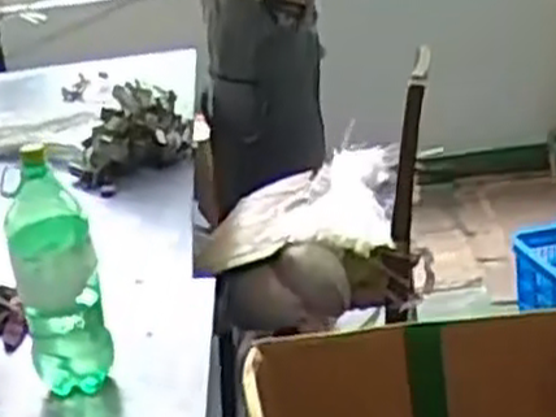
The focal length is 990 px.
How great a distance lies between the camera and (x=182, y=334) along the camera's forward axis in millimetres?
1410

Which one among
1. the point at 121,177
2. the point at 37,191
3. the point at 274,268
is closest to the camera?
the point at 37,191

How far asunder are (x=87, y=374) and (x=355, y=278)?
788 mm

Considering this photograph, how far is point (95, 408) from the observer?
1.265 m

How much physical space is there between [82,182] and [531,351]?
1.162 metres

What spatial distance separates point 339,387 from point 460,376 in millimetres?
167

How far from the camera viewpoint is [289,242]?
197.0 cm

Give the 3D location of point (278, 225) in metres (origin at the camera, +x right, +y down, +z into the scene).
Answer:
(0.001, 0.035, 2.049)

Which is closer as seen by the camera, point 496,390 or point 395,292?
point 496,390

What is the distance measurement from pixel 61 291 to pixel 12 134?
1.425 metres

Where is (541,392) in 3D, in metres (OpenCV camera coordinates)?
(0.351, 0.247, 1.366)

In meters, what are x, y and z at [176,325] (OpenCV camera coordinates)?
(-0.148, 0.170, 1.438)

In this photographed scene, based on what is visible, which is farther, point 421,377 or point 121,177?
point 121,177

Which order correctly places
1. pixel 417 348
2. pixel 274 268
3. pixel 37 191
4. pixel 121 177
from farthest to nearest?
pixel 121 177 → pixel 274 268 → pixel 417 348 → pixel 37 191

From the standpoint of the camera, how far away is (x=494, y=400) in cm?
135.7

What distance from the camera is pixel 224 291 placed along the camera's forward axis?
6.355ft

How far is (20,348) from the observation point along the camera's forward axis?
1.408 meters

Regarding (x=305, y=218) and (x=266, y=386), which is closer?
(x=266, y=386)

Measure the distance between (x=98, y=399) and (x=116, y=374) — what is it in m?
0.063

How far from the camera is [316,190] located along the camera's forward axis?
88.32 inches

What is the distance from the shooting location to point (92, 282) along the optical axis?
123.3 cm

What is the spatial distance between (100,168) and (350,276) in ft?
1.938

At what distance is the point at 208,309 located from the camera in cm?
146.7
